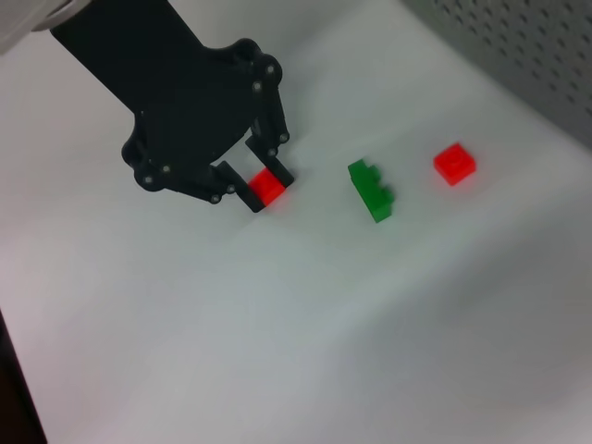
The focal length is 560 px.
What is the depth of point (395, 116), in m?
0.33
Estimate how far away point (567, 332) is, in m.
0.26
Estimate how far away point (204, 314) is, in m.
0.31
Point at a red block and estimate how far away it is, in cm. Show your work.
Location: (455, 164)
Edge pixels: (441, 174), (469, 154)
Size in the image = √((469 − 441)² + (174 − 154)²) = 34 px
True size ≈ 1.7 cm
Distance = focal length × true size ÷ size in the image = 560 × 1.7 ÷ 34 = 28.0 cm
